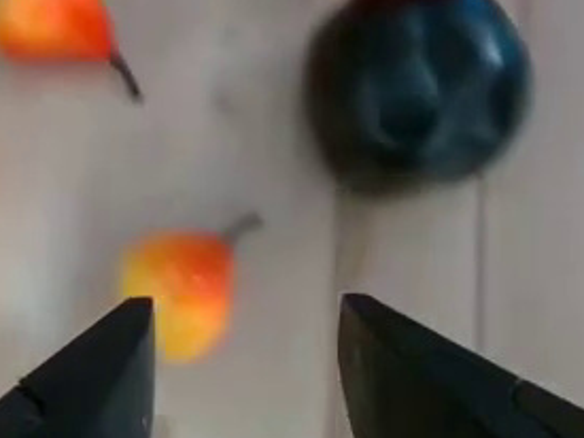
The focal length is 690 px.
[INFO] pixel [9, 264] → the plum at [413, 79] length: 4.5 in
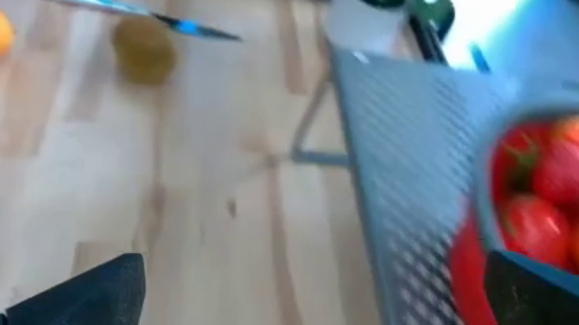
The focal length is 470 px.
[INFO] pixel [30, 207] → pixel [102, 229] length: 2.4 in
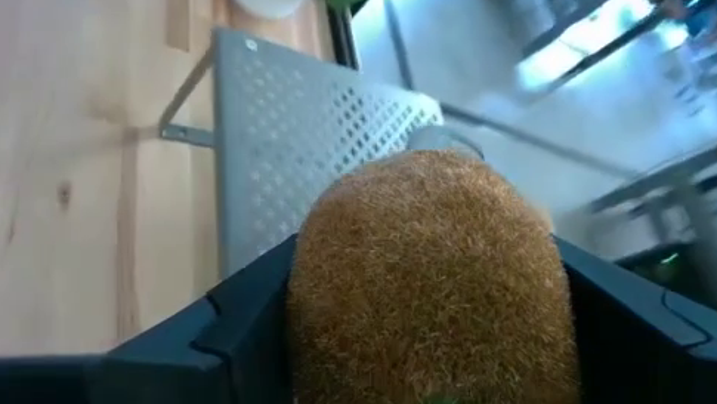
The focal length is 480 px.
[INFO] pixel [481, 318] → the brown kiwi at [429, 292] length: 0.3 in
